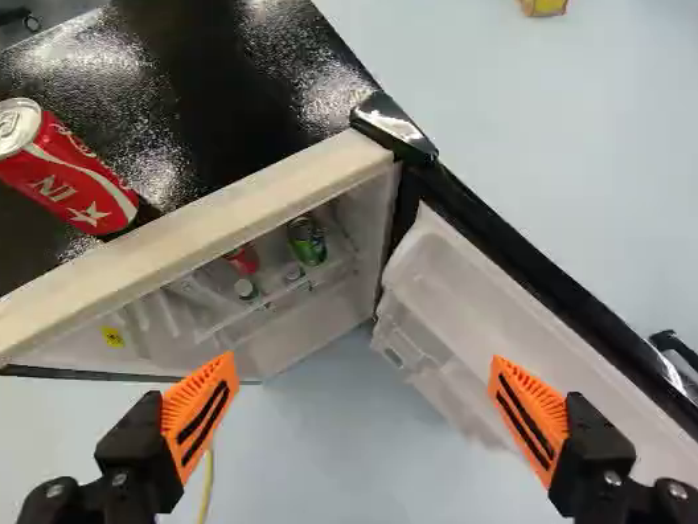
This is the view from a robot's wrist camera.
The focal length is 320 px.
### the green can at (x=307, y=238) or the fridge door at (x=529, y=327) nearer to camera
The fridge door.

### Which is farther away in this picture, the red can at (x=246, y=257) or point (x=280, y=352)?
Point (x=280, y=352).

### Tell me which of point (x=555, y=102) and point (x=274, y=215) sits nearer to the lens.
Point (x=274, y=215).

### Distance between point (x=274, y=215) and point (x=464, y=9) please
194 cm.

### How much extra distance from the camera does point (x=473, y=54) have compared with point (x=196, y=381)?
141 cm.

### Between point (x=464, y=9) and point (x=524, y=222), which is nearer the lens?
Point (x=524, y=222).

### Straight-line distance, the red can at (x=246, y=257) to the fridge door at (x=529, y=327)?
54 cm.

